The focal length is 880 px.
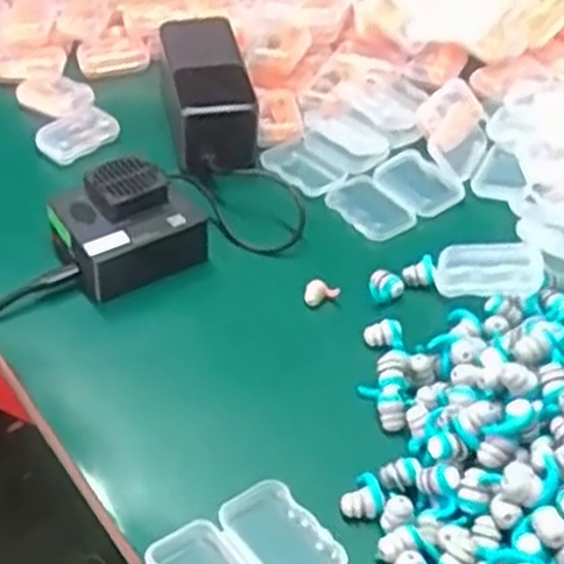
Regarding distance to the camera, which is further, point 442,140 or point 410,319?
point 442,140

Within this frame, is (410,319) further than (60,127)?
No

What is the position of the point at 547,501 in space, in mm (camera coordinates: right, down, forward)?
(107, 91, 379)

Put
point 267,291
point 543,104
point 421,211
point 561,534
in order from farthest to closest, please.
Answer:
1. point 543,104
2. point 421,211
3. point 267,291
4. point 561,534

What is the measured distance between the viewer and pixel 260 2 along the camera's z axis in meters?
0.728

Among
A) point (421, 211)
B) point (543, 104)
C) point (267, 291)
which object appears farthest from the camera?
point (543, 104)

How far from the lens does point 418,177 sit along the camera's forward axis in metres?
0.605

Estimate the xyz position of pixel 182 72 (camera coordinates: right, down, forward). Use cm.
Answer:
(-6.9, -14.3, 60.6)

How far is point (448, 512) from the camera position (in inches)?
15.82

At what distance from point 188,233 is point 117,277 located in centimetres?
4.9

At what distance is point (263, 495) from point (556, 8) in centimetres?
46.2

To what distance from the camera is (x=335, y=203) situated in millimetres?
583

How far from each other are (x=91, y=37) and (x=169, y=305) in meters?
0.279

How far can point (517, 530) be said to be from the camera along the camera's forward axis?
380 mm

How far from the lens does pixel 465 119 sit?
0.632 m

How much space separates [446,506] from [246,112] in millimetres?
292

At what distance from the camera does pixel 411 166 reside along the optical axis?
607 millimetres

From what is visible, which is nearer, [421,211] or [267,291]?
[267,291]

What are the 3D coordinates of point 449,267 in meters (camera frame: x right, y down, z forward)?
(0.093, -0.008, 0.522)

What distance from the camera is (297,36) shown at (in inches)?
26.41

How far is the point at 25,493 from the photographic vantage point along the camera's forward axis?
4.014 ft

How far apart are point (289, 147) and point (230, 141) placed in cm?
5.0

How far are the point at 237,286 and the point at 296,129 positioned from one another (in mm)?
150
